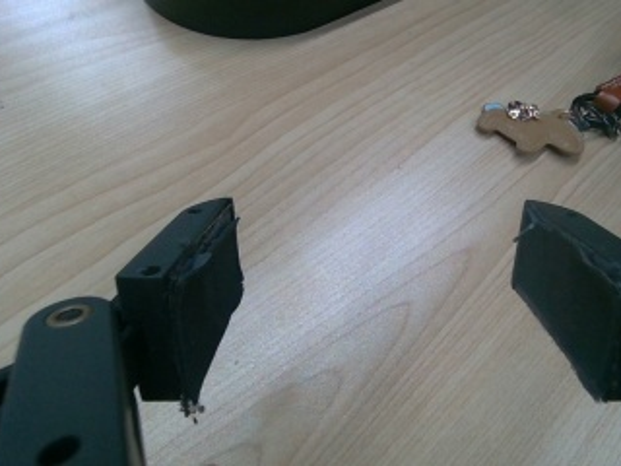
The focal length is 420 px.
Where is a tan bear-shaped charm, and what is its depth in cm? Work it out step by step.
Location: (538, 131)
Edges: (478, 124), (582, 136)
Apparent size = √((582 - 478)² + (136 - 124)²) = 105 px
Actual size ≈ 5.8 cm
Depth = focal length · actual size / apparent size = 420 · 5.8 / 105 = 23.2 cm
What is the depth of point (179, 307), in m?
0.074
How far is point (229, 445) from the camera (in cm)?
13.9
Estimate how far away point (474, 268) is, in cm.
18.3
